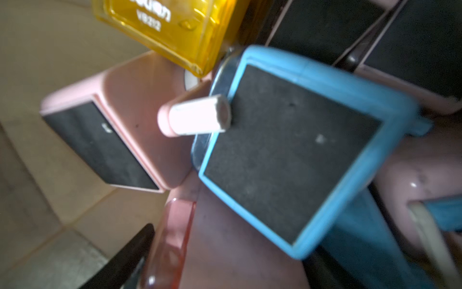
> From the camera's viewpoint, should the blue sharpener at column 292, row 155 be moved left or right to close the sideways gap to the yellow sharpener at column 170, row 30?
left
> Knock the blue sharpener at column 292, row 155 into the yellow sharpener at column 170, row 30: which way does the yellow sharpener at column 170, row 30 go on camera, right or left?
left
> If objects were handed over in order from the top of the image to the bottom, which of the yellow sharpener at column 170, row 30 or the blue sharpener at column 292, row 155 would be handed over first?
the yellow sharpener
> If fog creeps into the image from the top edge, which of the yellow sharpener at column 170, row 30 or the blue sharpener at column 292, row 155 is swallowed first?
the yellow sharpener
